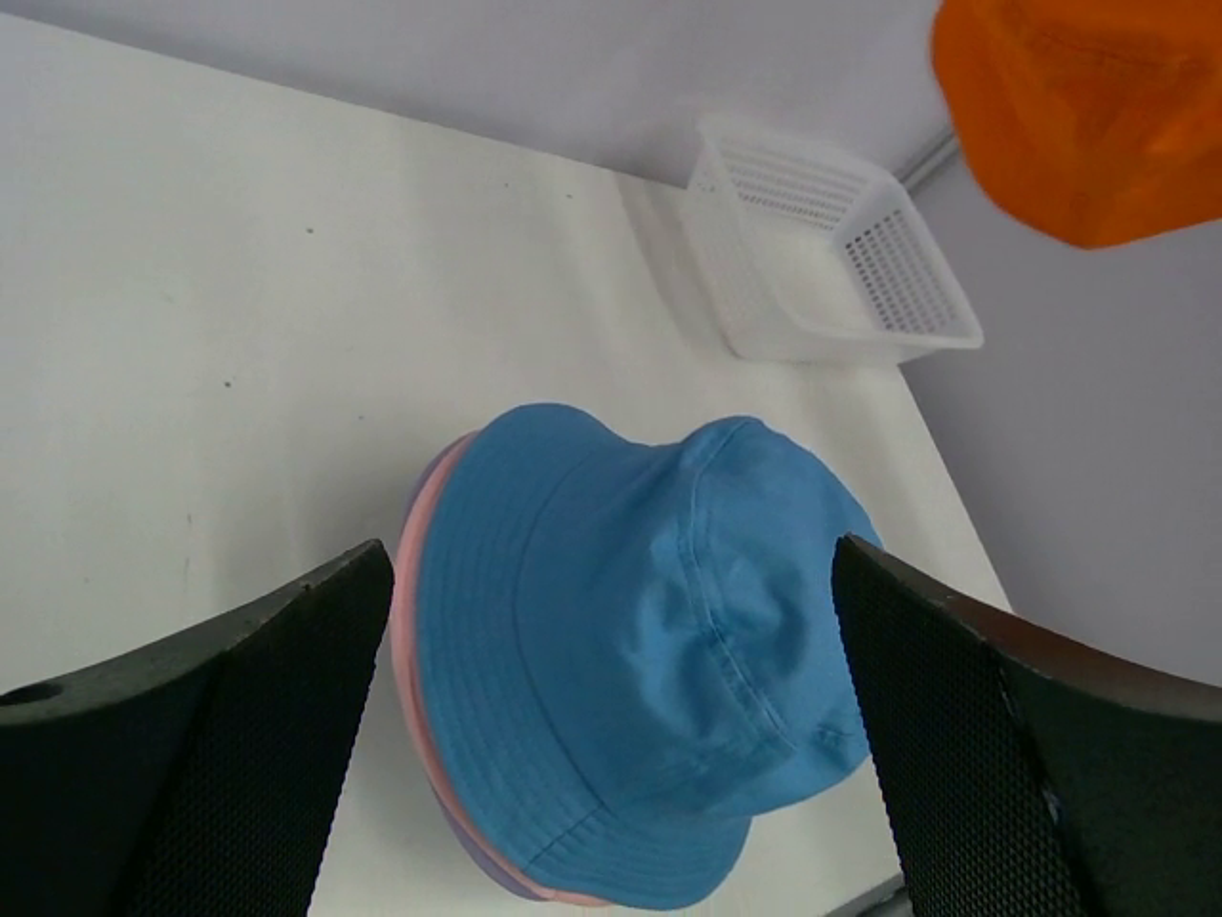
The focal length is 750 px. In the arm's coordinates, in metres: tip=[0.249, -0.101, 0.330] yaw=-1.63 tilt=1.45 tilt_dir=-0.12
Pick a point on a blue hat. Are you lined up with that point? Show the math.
Blue hat: pixel (638, 688)
Going straight down, the gripper lands at: (307, 781)
Error right in the picture ≈ 0.077 m
Error up in the picture ≈ 0.011 m
Picture right, in the arm's axes = (cos(yaw), sin(yaw)) = (cos(-1.63), sin(-1.63)) = (-0.059, -0.998)
Picture up, in the arm's axes = (-sin(yaw), cos(yaw)) = (0.998, -0.059)
Move = error right · picture right + error up · picture up = 0.077 · (-0.059, -0.998) + 0.011 · (0.998, -0.059) = (0.006, -0.077) m
Goal = tip + move = (0.249, -0.101) + (0.006, -0.077) = (0.255, -0.178) m
Distance to move = √(0.006² + (-0.077)²) = 0.077 m
Lined up (within 0.02 m)? 0.077 ≥ 0.02, so no
